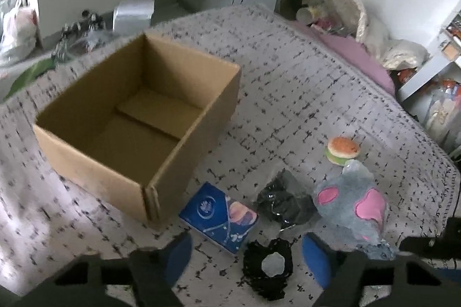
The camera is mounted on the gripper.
Sweeping across the picture rightward, which of the blue tissue pack or the burger toy gets touched first?

the blue tissue pack

If you removed whichever of the burger toy or the blue tissue pack is further right in the image, which would remain?

the blue tissue pack

With the camera turning rightward, would whatever is at the centre of the current view leave the shot earlier or later than the pink pillow located at x=354, y=52?

earlier

